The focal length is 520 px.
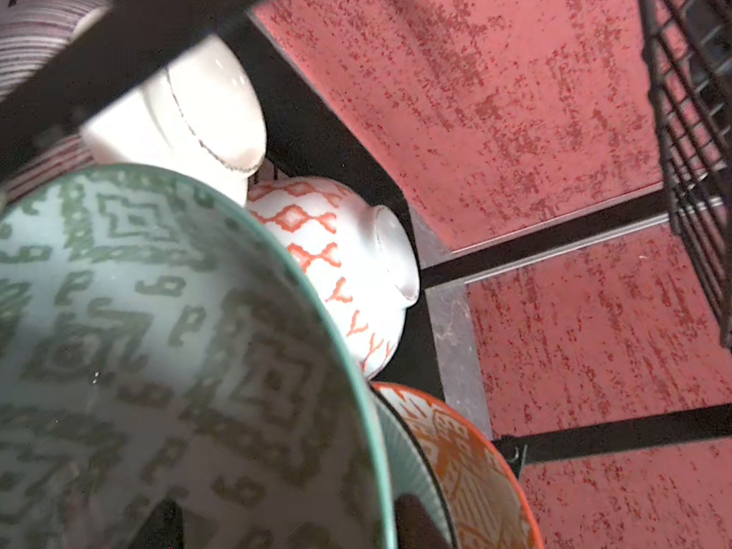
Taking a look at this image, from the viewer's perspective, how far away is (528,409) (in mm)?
687

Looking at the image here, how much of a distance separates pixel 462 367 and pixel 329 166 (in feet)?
1.150

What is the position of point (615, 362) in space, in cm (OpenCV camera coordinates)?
(27.5, 8.9, 66.4)

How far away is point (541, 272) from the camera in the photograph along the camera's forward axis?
2.443 ft

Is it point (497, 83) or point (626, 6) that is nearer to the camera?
point (626, 6)

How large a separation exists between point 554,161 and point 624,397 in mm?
255

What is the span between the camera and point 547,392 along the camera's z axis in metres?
0.685

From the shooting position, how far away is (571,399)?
0.671 metres

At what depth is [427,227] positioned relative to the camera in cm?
64.2

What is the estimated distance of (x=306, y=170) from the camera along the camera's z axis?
1.020 feet

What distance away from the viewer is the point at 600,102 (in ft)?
1.821

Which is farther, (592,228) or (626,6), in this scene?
(626,6)

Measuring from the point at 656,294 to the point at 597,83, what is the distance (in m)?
0.260

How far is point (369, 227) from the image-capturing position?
25.0cm

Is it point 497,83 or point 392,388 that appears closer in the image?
point 392,388

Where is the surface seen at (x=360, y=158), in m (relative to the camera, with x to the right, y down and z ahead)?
(-0.005, -0.066, 0.312)

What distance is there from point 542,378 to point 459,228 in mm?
199

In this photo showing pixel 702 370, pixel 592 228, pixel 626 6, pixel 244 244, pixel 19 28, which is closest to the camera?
pixel 244 244

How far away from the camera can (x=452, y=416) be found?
0.686 feet

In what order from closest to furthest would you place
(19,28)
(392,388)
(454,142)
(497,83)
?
1. (19,28)
2. (392,388)
3. (497,83)
4. (454,142)

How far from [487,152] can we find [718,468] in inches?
14.23

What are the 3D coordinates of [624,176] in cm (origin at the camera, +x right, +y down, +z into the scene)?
(29.4, -11.1, 66.7)

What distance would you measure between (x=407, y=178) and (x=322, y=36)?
217 mm
